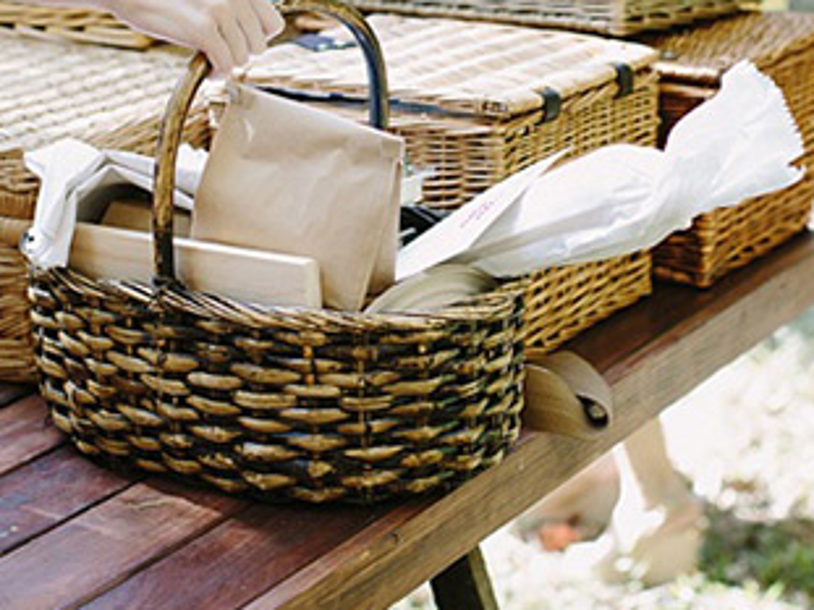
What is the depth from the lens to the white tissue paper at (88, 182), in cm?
155.3
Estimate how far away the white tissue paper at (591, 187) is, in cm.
149.3
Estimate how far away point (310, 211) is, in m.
1.464
